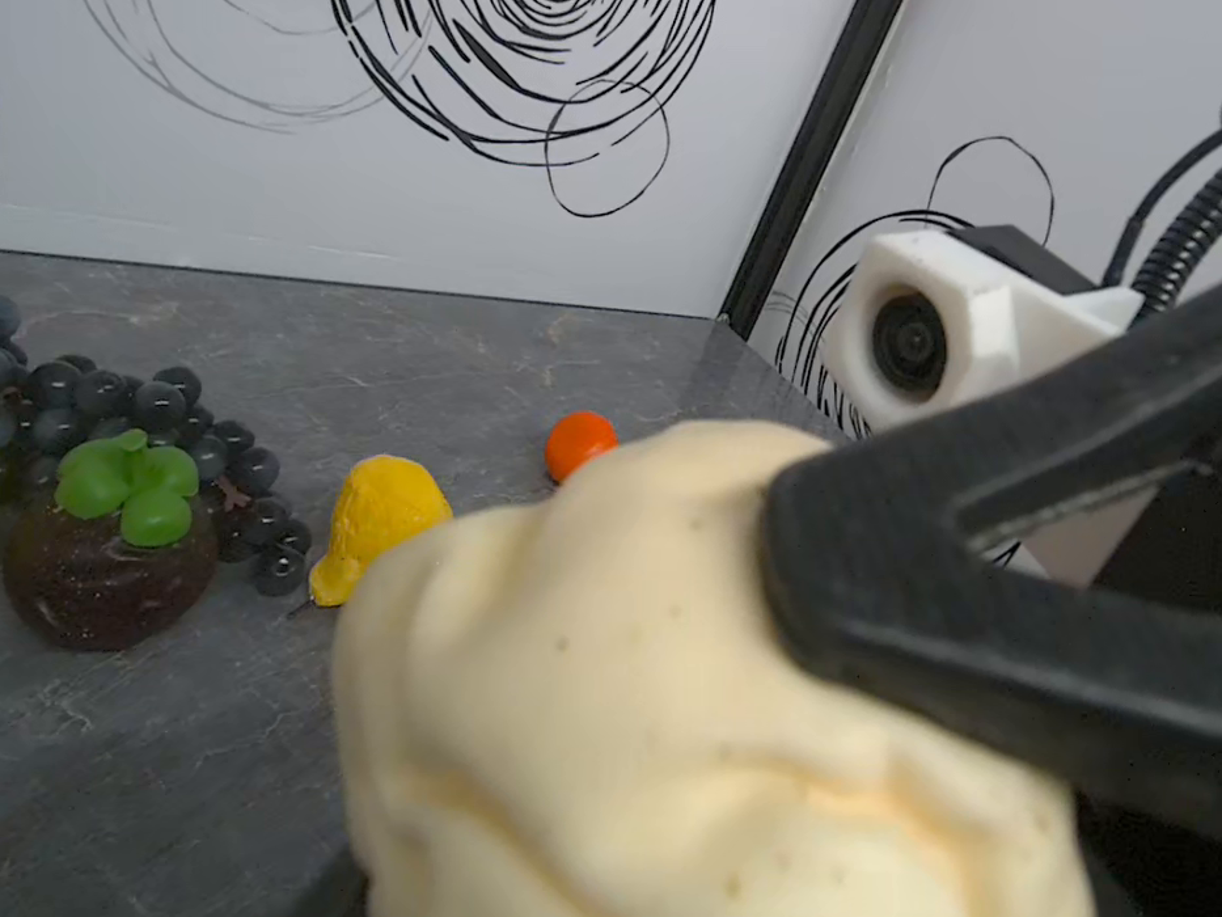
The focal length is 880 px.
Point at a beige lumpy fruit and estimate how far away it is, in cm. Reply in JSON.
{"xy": [713, 888], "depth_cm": 5.8}
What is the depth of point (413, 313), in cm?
61.9
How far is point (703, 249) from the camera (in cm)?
87.0
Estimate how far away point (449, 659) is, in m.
0.068
